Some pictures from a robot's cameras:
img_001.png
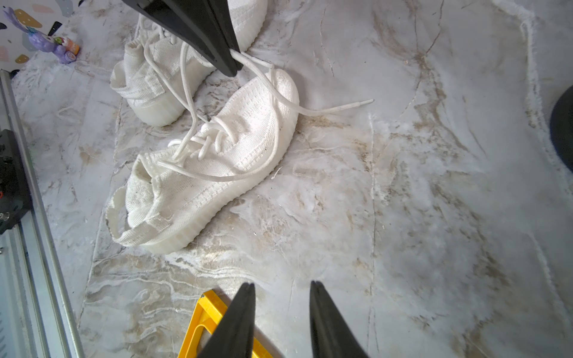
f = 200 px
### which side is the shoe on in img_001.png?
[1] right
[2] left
2

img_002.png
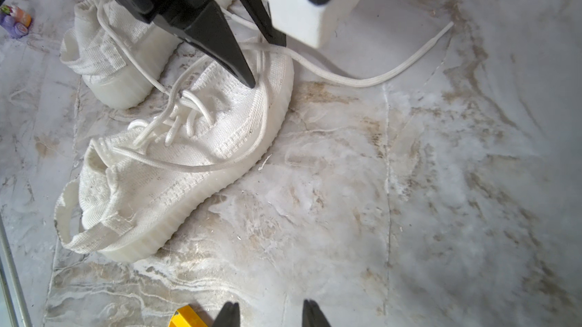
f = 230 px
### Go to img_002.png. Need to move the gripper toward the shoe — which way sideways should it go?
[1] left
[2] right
1

